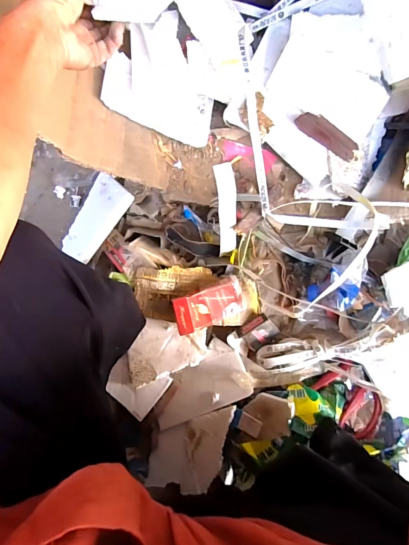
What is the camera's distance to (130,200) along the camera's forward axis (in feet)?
1.763

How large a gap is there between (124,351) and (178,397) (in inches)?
4.41

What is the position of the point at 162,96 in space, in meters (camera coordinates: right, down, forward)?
(-0.065, -0.271, 0.511)

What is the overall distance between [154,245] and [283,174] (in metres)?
0.253

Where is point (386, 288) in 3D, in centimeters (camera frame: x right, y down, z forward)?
(29.3, 2.6, 53.4)

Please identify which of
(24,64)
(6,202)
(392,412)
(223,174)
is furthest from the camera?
(392,412)

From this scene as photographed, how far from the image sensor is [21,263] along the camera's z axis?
0.834ft

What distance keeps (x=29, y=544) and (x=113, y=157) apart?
462mm

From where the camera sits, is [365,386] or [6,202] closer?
[6,202]

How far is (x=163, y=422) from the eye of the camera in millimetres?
528

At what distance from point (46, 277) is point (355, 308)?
1.612 feet

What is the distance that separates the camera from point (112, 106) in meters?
0.497

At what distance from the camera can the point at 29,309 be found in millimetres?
262

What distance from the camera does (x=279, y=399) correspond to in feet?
1.640

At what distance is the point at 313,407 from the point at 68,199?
21.32 inches

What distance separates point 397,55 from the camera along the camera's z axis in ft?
0.979

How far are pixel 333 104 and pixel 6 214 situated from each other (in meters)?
0.490

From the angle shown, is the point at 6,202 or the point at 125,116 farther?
the point at 125,116

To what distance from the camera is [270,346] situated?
0.547 m

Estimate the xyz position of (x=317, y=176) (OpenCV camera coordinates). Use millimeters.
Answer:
(185, -158, 545)

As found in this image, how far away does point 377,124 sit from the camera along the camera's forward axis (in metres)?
0.521

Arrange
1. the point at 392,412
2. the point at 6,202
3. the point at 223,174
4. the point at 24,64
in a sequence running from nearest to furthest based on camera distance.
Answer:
the point at 6,202, the point at 24,64, the point at 223,174, the point at 392,412
